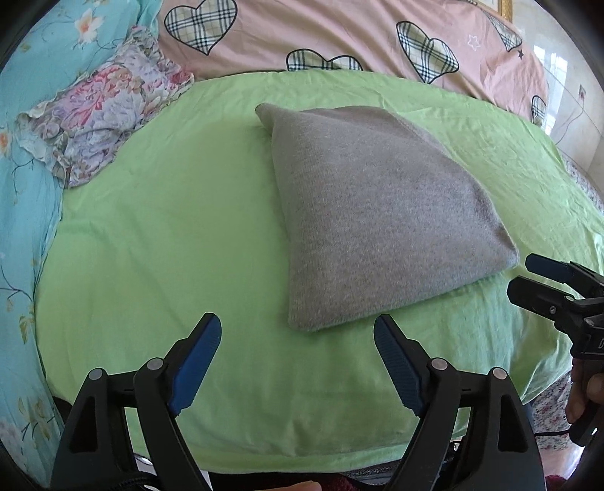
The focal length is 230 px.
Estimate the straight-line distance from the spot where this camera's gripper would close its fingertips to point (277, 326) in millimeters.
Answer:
33

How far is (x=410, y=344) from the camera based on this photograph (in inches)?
3.25

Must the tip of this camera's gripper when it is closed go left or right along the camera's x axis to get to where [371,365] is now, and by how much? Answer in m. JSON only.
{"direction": "right", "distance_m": 0.050}

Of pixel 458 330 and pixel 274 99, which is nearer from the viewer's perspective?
pixel 458 330

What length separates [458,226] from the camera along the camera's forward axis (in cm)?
17.0

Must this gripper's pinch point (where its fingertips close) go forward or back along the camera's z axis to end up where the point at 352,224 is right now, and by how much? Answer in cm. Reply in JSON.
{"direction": "forward", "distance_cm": 2.7}

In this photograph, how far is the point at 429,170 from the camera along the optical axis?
0.187 metres

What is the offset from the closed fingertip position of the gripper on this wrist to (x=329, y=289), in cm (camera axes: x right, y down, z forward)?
(2.0, -1.4, 1.0)

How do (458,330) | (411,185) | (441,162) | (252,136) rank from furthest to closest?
(252,136), (441,162), (411,185), (458,330)

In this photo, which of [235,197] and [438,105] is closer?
[235,197]

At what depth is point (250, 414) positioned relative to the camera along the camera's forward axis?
12.6cm

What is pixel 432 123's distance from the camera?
0.383 m

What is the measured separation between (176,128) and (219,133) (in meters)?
0.118

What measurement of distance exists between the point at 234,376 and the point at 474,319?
19.8cm

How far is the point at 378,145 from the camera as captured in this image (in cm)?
20.1

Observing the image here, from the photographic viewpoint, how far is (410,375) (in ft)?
0.225

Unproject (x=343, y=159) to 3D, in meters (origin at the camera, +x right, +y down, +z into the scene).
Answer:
(0.039, -0.080, 0.182)

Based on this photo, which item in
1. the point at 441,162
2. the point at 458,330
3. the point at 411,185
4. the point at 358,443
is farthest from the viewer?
the point at 441,162

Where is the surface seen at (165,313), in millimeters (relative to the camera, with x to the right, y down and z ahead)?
(-105, 47, 162)

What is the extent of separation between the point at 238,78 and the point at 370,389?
2.069 ft

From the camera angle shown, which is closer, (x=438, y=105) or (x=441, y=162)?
(x=441, y=162)

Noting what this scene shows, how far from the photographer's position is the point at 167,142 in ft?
1.070

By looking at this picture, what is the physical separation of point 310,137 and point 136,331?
229 millimetres

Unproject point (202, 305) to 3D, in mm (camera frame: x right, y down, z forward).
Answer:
(-73, 39, 167)

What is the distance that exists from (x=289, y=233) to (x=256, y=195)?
0.295 ft

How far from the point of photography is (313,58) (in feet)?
1.429

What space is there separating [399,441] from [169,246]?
253 mm
